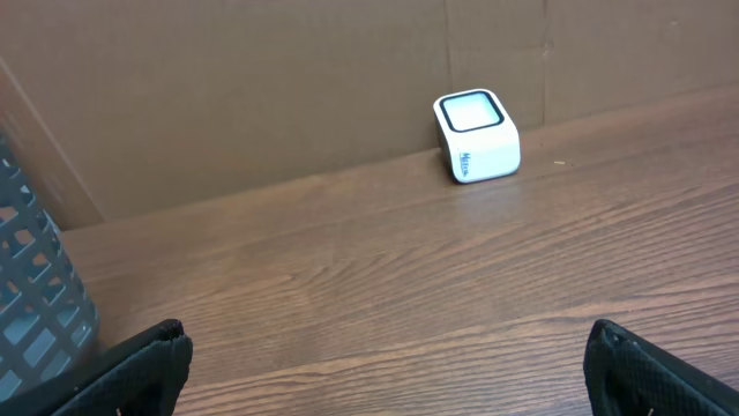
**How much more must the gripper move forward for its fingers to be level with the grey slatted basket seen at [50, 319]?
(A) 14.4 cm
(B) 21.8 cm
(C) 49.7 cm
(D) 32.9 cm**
(A) 14.4 cm

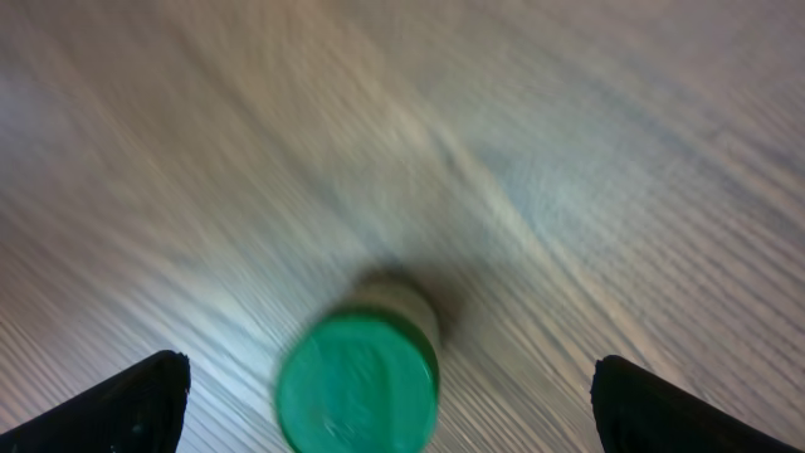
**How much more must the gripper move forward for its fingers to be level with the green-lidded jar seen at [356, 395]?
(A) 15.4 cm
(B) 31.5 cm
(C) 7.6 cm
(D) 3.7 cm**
(D) 3.7 cm

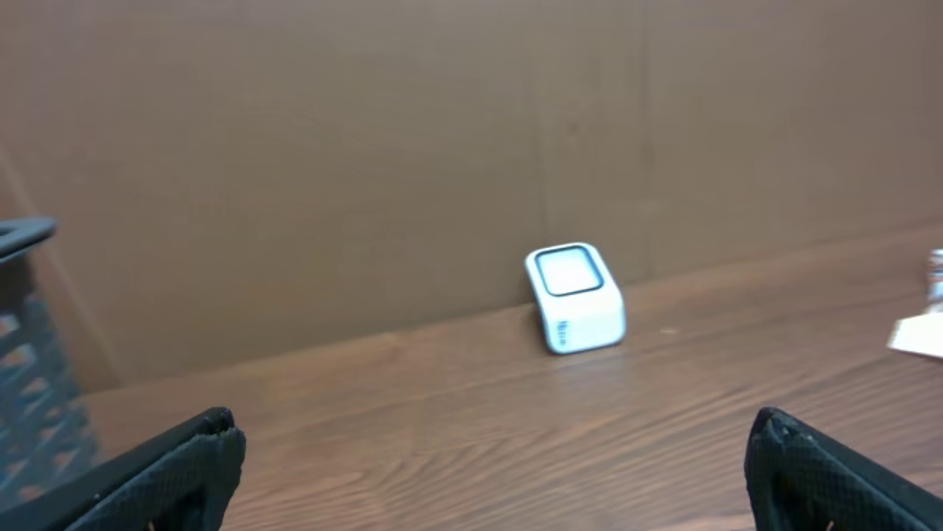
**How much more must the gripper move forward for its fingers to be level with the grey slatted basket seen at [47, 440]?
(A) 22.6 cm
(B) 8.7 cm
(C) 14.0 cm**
(C) 14.0 cm

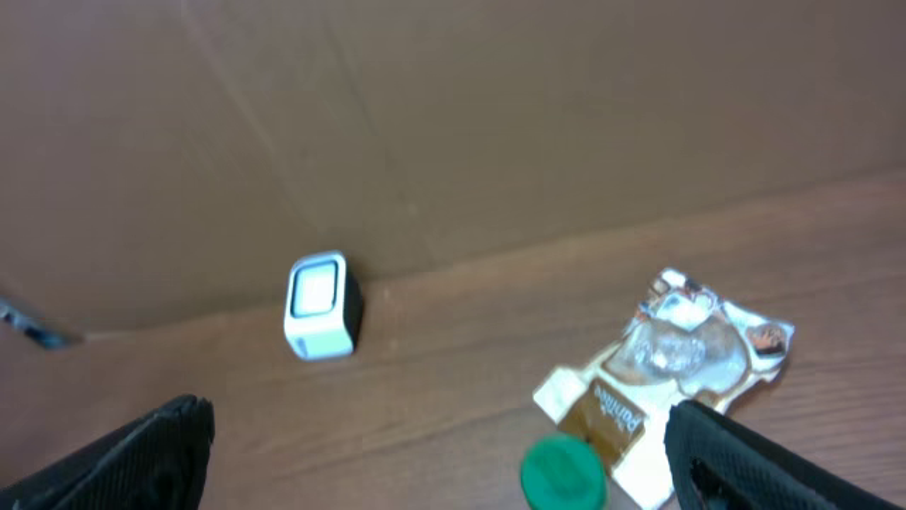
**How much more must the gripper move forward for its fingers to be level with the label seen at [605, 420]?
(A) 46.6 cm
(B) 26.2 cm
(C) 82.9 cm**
(B) 26.2 cm

